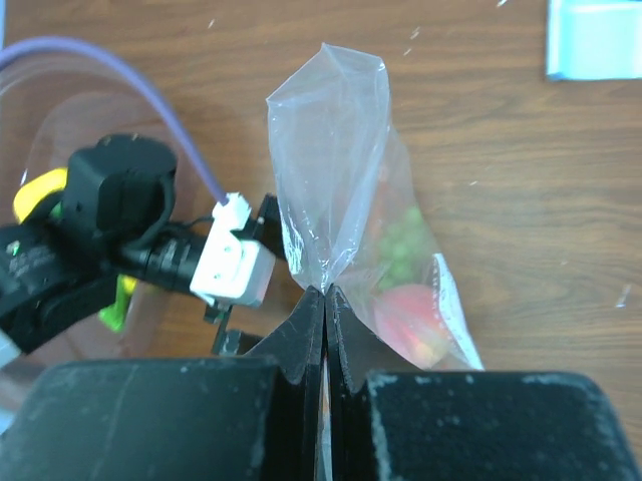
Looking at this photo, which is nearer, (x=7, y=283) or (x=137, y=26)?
(x=7, y=283)

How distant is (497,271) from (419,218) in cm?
9.7

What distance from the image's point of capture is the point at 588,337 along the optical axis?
38.7 centimetres

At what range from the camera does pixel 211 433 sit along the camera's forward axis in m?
0.03

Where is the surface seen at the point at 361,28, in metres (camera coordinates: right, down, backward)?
(0.038, -0.256, -0.459)

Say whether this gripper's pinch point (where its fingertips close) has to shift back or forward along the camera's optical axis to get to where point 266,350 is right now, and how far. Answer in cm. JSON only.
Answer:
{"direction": "back", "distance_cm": 6.4}

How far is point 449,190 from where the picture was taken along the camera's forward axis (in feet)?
1.40

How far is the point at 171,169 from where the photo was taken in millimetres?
296

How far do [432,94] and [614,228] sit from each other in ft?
0.75

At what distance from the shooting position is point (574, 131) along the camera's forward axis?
1.291 feet

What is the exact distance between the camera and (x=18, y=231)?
0.28 m

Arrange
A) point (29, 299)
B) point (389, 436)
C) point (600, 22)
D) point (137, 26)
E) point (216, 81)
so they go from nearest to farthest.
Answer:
point (389, 436) < point (29, 299) < point (600, 22) < point (216, 81) < point (137, 26)

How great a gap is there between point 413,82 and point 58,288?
39.3 cm

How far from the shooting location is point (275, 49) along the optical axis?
492mm

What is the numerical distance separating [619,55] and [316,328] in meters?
0.45

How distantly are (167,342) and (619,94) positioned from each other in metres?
0.59

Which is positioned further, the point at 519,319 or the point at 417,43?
the point at 417,43

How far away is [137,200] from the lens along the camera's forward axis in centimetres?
29.0

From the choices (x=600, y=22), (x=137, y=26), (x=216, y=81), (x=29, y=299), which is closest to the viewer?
(x=29, y=299)

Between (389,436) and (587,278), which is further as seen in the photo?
(587,278)

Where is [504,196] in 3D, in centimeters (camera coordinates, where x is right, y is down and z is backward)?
(18.3, -5.2, -41.2)

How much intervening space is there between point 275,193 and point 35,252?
0.27 metres

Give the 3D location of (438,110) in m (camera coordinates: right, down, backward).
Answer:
(0.121, -0.150, -0.433)

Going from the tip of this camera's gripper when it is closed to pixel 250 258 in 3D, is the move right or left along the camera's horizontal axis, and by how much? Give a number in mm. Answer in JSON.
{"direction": "left", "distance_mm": 51}

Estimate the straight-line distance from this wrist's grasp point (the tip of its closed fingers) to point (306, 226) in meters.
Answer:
0.03

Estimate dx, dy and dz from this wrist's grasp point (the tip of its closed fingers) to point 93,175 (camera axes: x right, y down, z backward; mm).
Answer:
(-155, -65, -110)

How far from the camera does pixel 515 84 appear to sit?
16.16 inches
